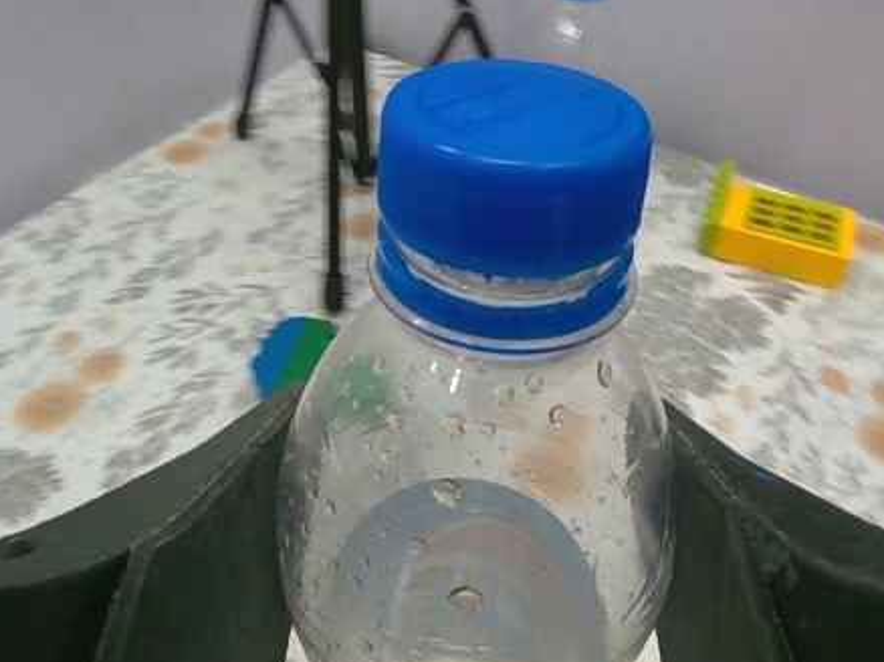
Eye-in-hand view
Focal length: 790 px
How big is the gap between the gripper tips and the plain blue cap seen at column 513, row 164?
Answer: About 81 mm straight-line.
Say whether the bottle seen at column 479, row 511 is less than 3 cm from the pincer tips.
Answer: No.
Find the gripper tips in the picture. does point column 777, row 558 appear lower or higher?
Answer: Point column 777, row 558 is lower in the picture.
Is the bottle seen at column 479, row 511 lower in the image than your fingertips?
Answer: Yes.
